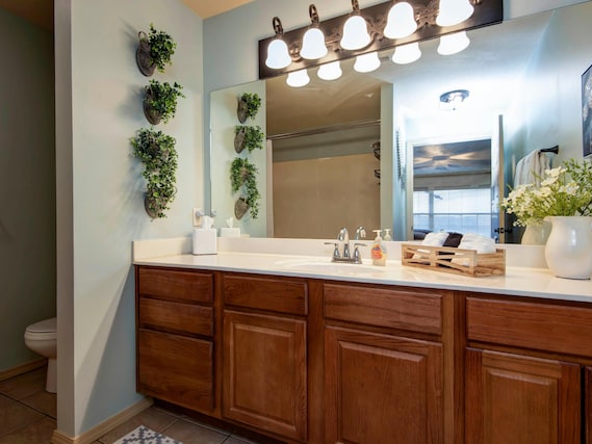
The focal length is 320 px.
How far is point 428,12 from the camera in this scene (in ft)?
5.20

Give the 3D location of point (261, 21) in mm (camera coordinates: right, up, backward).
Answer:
(-222, 1282, -2011)

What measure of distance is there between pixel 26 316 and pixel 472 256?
2789 mm

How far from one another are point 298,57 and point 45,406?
2489 millimetres

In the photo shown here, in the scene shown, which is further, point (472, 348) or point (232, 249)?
point (232, 249)

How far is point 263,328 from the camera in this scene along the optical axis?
1.37 m

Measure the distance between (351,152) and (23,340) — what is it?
8.36 feet

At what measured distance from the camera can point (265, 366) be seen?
4.47 feet

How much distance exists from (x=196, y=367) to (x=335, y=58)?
1.80 meters

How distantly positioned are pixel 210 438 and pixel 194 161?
159 centimetres

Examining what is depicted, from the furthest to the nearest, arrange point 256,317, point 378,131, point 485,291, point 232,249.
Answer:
point 232,249
point 378,131
point 256,317
point 485,291

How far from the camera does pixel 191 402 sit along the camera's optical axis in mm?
1535

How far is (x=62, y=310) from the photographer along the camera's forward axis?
1.45m

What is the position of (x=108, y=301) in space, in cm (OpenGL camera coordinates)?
(-96, -40, -157)

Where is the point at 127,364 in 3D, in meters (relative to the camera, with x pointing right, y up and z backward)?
(-0.91, -0.77, -1.67)

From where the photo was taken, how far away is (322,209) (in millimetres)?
1852

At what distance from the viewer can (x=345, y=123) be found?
1.81m

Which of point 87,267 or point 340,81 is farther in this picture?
point 340,81

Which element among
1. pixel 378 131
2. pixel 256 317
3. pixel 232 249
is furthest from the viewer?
pixel 232 249

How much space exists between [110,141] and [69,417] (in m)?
1.33

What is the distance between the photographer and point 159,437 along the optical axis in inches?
59.1

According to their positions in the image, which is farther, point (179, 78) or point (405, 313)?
point (179, 78)

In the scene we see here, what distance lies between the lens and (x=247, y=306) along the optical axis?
4.60 ft
